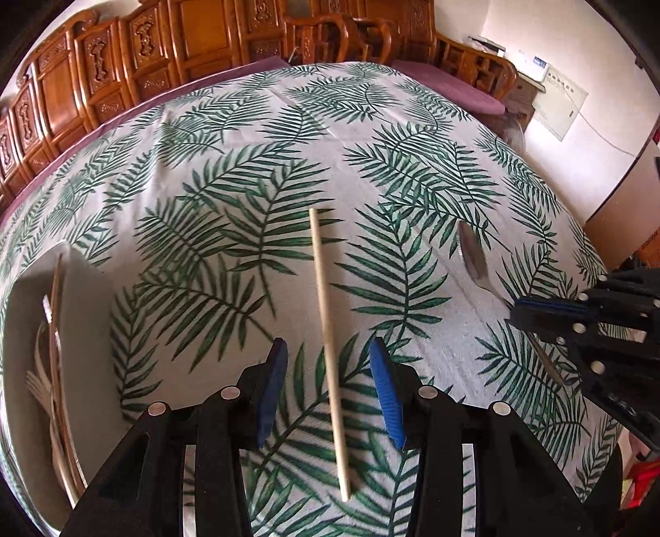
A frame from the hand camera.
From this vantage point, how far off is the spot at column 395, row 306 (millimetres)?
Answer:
157
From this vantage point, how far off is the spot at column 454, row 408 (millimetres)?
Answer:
68
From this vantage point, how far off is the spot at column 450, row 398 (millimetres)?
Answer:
74
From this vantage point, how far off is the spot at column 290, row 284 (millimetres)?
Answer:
160
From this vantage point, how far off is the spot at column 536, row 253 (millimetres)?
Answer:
189
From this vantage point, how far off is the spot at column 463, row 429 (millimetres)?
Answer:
64
